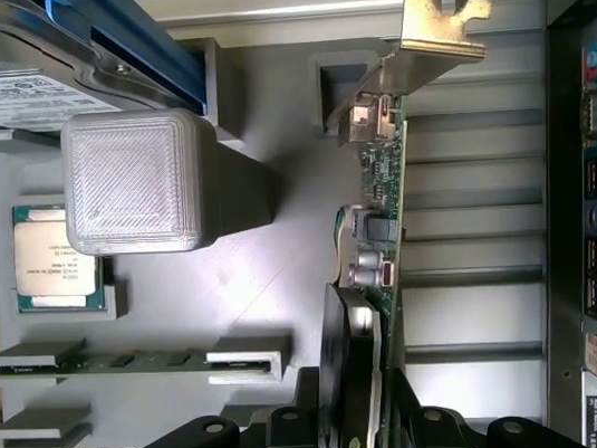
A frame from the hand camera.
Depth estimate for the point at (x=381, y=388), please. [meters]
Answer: 0.12 m.
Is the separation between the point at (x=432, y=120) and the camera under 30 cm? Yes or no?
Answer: Yes
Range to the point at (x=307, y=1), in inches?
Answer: That's 9 in.
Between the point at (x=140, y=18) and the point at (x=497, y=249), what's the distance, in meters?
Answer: I'd say 0.19 m.
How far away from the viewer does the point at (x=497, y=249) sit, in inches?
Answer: Its depth is about 9 in.
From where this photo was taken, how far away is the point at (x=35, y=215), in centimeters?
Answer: 23 cm from the camera.
